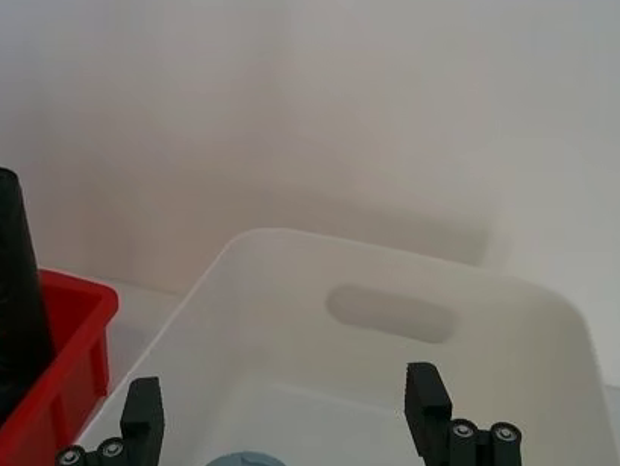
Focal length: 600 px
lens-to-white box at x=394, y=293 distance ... 360 millimetres
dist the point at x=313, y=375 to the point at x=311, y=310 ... 49 millimetres
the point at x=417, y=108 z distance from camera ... 365 millimetres
